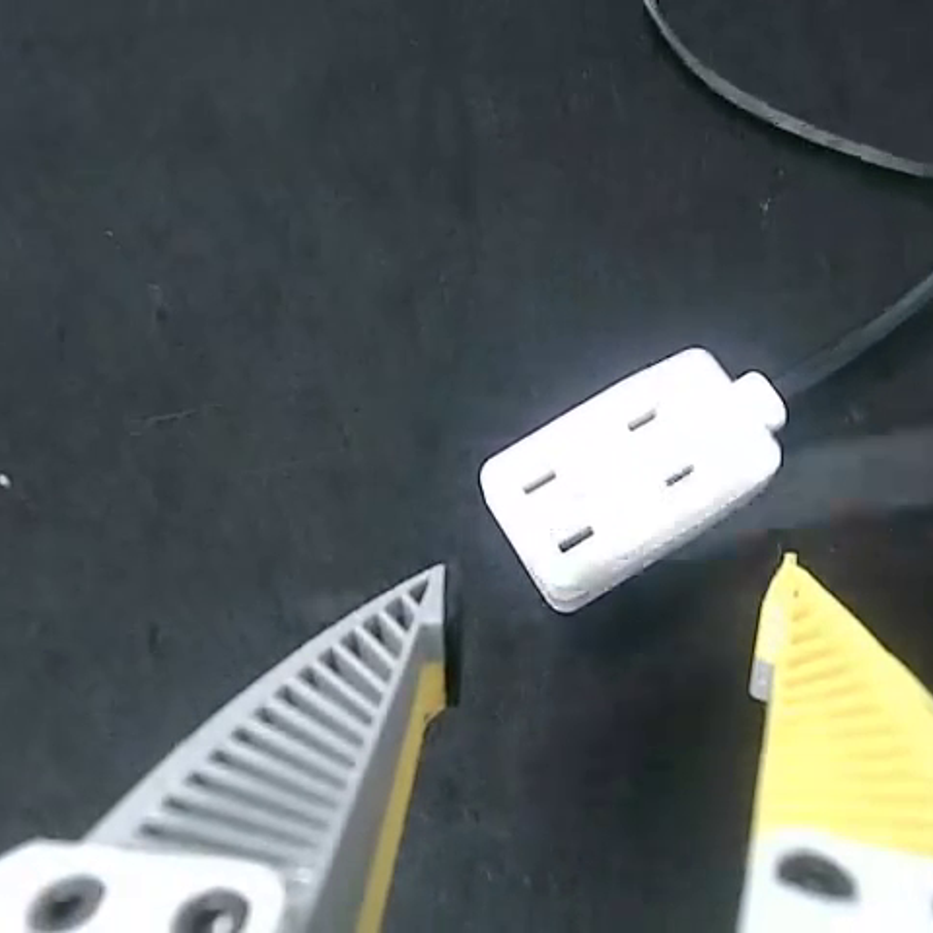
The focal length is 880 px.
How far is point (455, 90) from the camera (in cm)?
20.1
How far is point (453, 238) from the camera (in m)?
0.19
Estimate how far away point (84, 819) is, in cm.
16.7
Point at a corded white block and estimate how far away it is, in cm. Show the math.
Location: (624, 477)
Endpoints: (514, 545), (774, 389)
Apparent span = √((774 - 514)² + (545 - 389)²) = 303 px
Physical span ≈ 5.6 cm
Depth = focal length · physical span / apparent span = 880 · 5.6 / 303 = 16.3 cm
